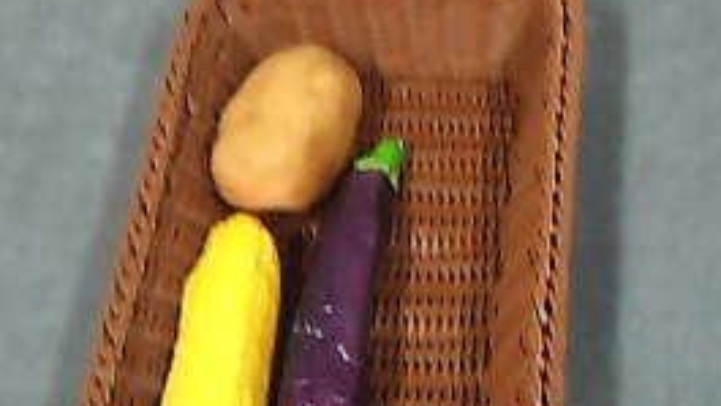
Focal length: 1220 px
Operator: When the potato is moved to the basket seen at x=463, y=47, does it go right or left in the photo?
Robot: right
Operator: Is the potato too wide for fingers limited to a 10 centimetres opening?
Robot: Nope.
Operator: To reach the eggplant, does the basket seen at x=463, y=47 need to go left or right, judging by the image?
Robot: left
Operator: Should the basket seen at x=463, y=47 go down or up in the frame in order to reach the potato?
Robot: down
